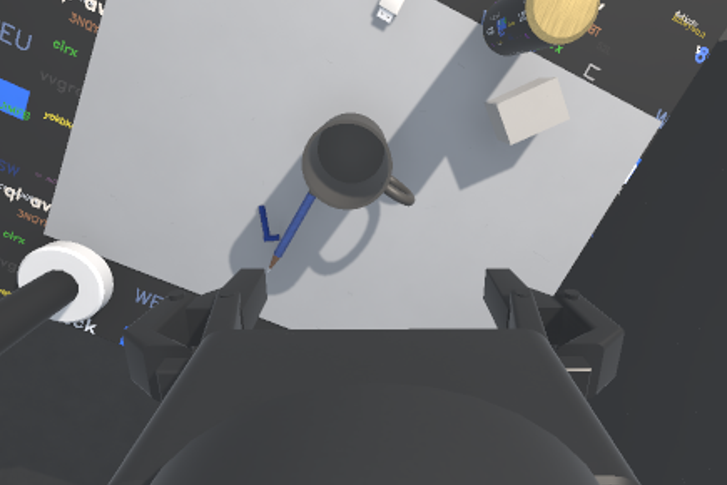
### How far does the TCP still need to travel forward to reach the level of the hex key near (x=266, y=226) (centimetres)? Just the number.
31.8

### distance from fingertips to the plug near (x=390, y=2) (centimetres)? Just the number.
35.1

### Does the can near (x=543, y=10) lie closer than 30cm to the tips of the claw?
Yes.

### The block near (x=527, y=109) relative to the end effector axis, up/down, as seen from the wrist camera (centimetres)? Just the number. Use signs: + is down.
-4.2

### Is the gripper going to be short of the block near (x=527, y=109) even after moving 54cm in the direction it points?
No.

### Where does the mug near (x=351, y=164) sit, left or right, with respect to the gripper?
left

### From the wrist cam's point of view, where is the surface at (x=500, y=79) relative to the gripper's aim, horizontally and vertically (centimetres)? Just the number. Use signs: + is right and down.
12.7, -6.9

